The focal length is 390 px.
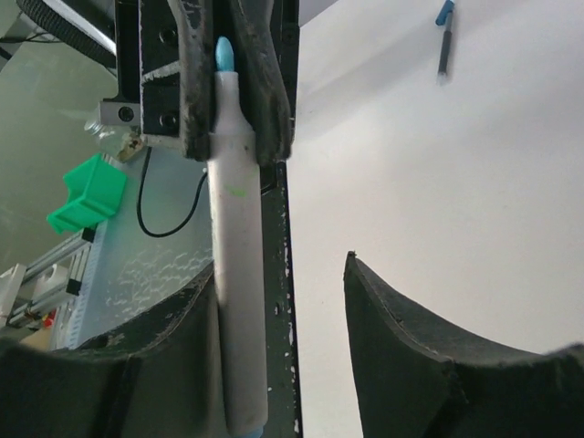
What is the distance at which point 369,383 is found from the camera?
0.333ft

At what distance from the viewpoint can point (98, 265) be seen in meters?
0.77

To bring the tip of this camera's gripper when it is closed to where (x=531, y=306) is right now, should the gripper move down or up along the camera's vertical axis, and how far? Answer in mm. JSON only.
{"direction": "down", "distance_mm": 49}

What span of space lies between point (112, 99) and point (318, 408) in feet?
1.05

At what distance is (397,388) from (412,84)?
46.3 centimetres

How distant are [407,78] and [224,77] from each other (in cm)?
45.0

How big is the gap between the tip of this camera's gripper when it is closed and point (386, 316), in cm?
6.5

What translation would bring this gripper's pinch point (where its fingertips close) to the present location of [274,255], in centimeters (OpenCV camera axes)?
(-2.1, 2.8, 33.9)

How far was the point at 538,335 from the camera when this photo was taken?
28.4 cm

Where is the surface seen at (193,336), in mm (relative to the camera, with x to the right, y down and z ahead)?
(-22, 26, 87)

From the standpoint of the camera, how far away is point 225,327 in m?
0.11

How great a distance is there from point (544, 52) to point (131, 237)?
0.68 metres

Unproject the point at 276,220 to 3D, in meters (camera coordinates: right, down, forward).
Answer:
(-0.020, 0.002, 0.513)

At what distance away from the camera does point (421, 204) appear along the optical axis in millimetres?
394

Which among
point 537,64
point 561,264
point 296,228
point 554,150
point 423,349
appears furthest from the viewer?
point 296,228

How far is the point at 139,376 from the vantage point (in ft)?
0.18

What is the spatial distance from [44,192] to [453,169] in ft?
6.17

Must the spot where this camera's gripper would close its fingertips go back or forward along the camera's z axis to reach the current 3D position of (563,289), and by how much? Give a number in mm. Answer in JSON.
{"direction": "forward", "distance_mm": 138}

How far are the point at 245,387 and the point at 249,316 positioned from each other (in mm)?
20

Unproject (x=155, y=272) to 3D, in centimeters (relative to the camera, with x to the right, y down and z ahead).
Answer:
(-21.9, 8.6, 63.0)

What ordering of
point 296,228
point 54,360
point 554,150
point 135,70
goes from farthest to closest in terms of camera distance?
point 296,228, point 554,150, point 135,70, point 54,360

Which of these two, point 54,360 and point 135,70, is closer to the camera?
point 54,360

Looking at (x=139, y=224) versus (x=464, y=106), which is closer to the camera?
(x=464, y=106)

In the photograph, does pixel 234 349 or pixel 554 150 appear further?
pixel 554 150

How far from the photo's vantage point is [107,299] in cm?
68.7

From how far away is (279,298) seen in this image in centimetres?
45.1

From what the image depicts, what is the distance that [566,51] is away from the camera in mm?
371
